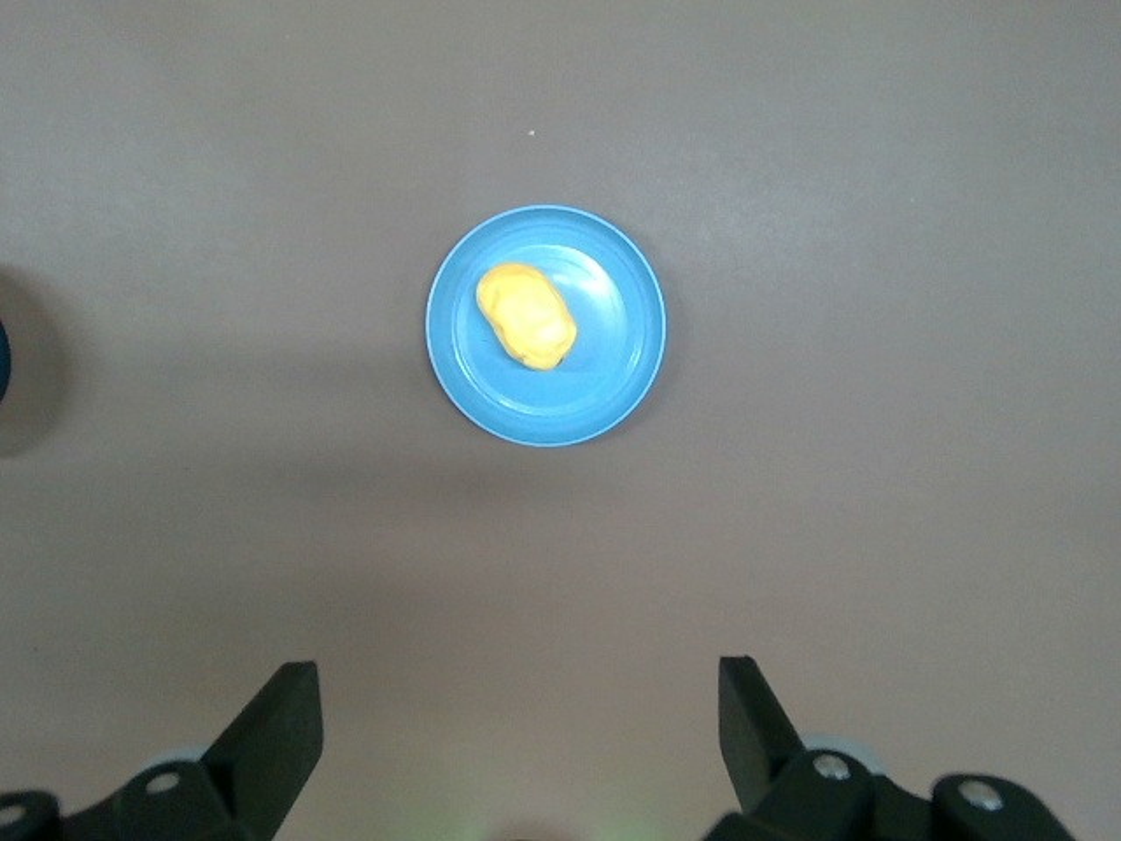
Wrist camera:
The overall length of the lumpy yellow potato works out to 9.0 centimeters.
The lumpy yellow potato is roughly 5.7 centimeters across.
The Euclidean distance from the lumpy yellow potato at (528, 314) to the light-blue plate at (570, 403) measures 9.6 centimeters.
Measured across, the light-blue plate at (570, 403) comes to 19.5 centimeters.
